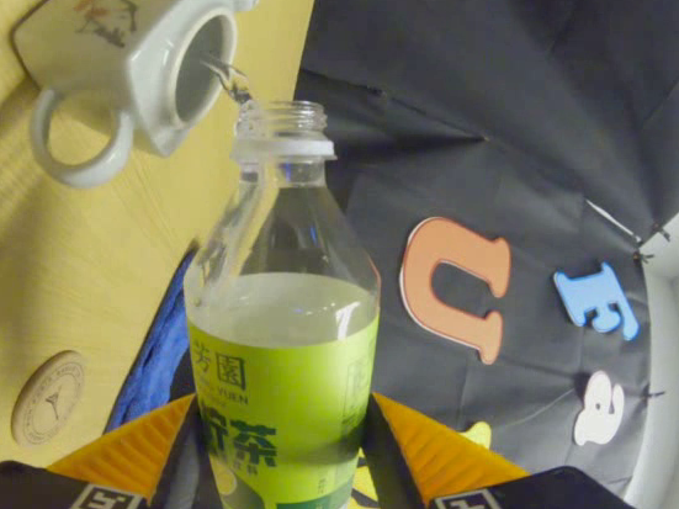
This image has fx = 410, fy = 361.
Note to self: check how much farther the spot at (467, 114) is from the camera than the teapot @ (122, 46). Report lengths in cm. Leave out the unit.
87.5
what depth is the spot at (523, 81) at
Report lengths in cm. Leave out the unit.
88.2
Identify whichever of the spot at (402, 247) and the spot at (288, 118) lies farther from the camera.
spot at (402, 247)
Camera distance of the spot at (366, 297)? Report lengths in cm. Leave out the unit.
11.2
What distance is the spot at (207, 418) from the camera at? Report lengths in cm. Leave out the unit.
11.3
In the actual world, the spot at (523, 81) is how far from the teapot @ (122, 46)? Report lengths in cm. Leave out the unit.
108.3
